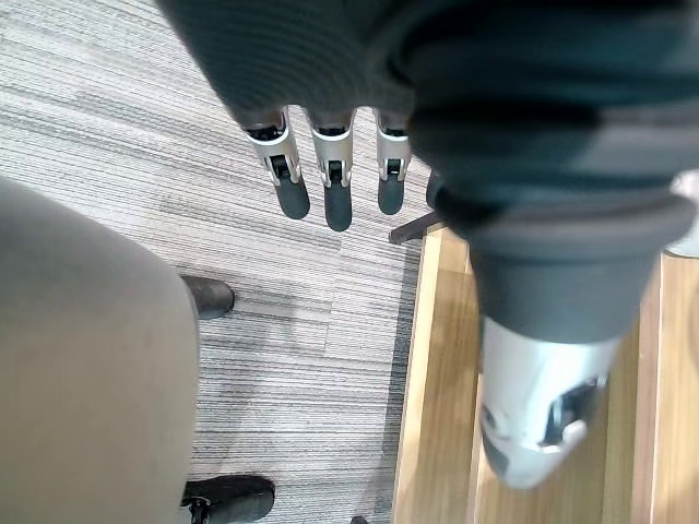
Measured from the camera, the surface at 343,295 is 591 mm away.
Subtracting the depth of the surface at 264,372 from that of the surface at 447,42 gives -496 mm.
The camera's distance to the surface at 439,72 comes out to 43 mm.
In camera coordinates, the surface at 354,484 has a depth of 581 mm.
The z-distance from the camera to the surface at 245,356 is 525 mm.
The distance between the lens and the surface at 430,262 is 543 mm.
